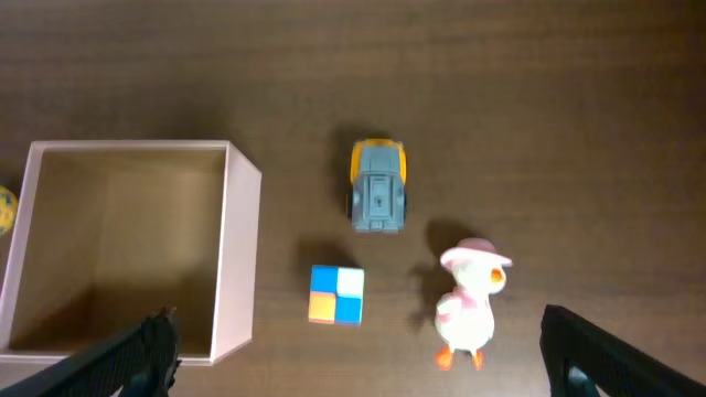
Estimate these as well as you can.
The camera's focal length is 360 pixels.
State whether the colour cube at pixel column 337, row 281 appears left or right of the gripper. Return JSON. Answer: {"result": "left"}
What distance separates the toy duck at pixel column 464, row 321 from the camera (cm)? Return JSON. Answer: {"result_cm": 33.5}
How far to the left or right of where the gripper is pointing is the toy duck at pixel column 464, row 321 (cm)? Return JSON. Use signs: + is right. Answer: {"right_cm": 10.7}
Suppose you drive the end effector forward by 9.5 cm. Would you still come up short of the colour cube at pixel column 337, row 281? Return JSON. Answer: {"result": true}
